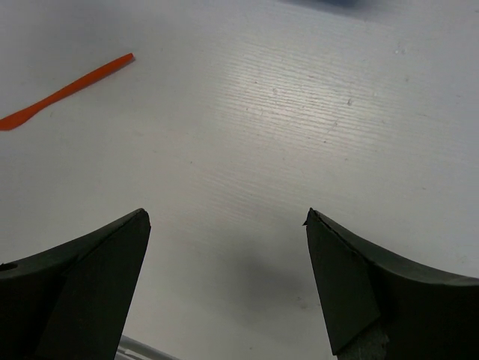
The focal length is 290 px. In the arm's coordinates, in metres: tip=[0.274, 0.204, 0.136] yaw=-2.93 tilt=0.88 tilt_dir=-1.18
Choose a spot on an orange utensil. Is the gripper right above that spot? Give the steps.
Orange utensil: at (13, 120)
Where the gripper would land: (260, 199)
Gap right in the image ≈ -0.269 m
Gap up in the image ≈ 0.079 m
Image right, in the arm's axes = (cos(yaw), sin(yaw)) = (cos(-2.93), sin(-2.93)) = (-0.978, -0.210)
Image up, in the arm's axes = (-sin(yaw), cos(yaw)) = (0.210, -0.978)
Move = gap right · image right + gap up · image up = -0.269 · (-0.978, -0.210) + 0.079 · (0.210, -0.978) = (0.280, -0.021) m
Target = tip + move = (0.274, 0.204) + (0.280, -0.021) = (0.554, 0.183) m
Length of the move = √(0.280² + (-0.021)²) = 0.281 m
Lined up (within 0.02 m)? 0.281 ≥ 0.02, so no
